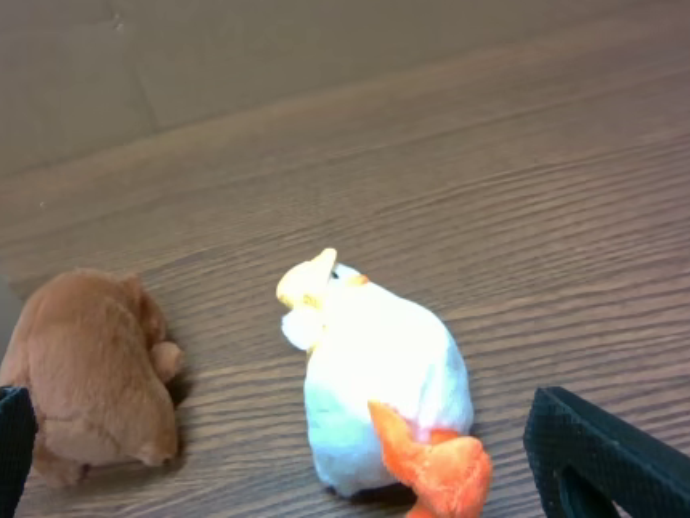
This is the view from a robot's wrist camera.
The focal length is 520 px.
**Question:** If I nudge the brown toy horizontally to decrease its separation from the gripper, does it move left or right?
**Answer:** right

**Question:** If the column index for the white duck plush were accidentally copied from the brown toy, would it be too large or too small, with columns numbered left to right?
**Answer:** too small

